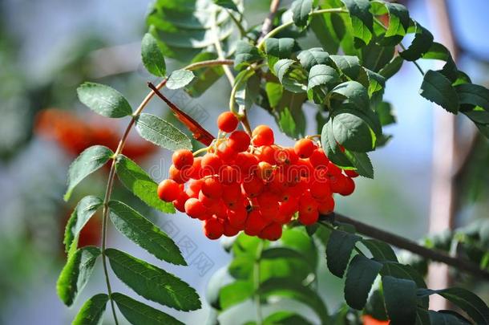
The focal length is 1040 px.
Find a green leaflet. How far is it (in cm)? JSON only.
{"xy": [153, 282], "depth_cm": 45.7}
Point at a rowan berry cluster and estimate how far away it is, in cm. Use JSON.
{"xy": [254, 183], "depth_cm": 43.5}
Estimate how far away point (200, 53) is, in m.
0.576
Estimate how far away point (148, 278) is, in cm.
45.8
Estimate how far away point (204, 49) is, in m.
0.579
